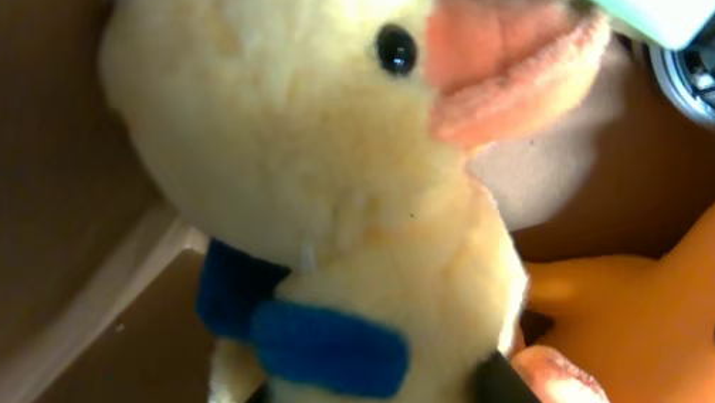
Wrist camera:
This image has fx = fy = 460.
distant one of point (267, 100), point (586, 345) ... point (586, 345)
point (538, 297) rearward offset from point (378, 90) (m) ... 0.052
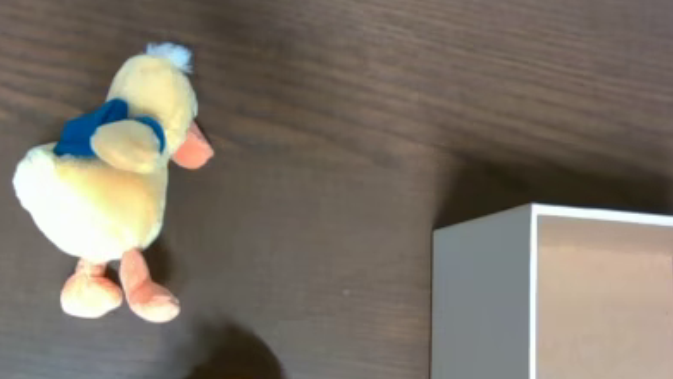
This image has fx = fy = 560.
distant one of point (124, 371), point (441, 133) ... point (441, 133)
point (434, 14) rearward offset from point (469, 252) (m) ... 0.081
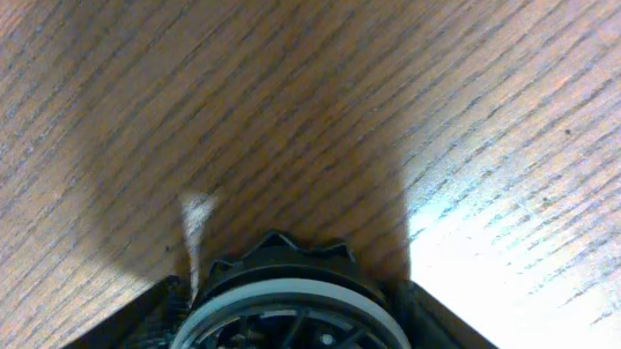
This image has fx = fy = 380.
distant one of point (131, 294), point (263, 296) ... point (131, 294)
